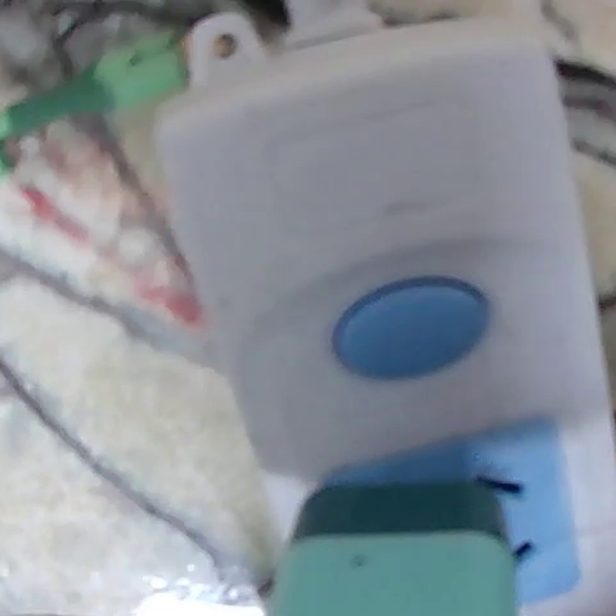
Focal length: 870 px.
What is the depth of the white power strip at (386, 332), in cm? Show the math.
Actual size ≈ 5.1 cm
Opposite edges: (218, 361), (595, 298)
Size in the image = √((595 − 218)² + (361 − 298)²) = 382 px
Distance = focal length × actual size / size in the image = 870 × 5.1 / 382 = 11.6 cm
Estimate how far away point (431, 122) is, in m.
0.107
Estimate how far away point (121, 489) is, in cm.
15.6
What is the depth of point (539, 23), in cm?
14.9
